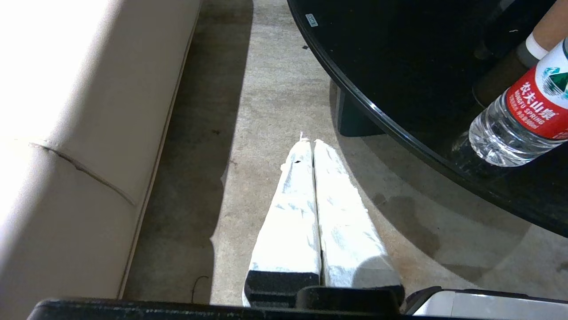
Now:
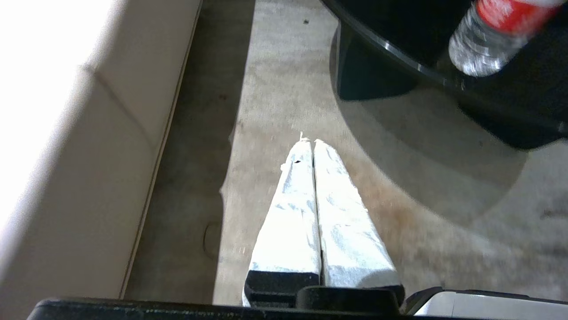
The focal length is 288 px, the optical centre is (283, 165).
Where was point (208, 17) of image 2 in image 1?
[202, 42]
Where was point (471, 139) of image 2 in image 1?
hidden
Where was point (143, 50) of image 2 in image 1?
[121, 108]
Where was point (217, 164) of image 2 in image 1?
[208, 208]
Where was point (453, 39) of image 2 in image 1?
[474, 125]
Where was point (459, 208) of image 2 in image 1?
[468, 259]
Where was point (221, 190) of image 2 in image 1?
[212, 238]
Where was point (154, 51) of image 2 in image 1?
[134, 104]
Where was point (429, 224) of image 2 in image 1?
[436, 278]
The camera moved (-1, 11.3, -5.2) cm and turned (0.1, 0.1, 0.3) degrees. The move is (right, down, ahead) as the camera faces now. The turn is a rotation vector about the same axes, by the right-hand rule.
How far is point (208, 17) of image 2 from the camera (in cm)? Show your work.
Same point in image 1: (202, 42)
Lens distortion: small
Without the rotation = (202, 42) rotated by (-0.1, -0.1, -0.3) degrees = (201, 43)
Disparity in y = 43 - 17 = 26 px
Pixels from centre = 43 - 165 = -122 px
Depth = (focal length * move down - pixels from centre * move ahead) / disparity = (288 * 11.3 - (-122) * (-5.2)) / 26 = (3254.4 - 634.4) / 26 = 2620 / 26 = 100.8 cm
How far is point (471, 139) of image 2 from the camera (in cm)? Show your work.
Same point in image 1: hidden, so can't triangulate
Depth by eye ~ 81.6 cm
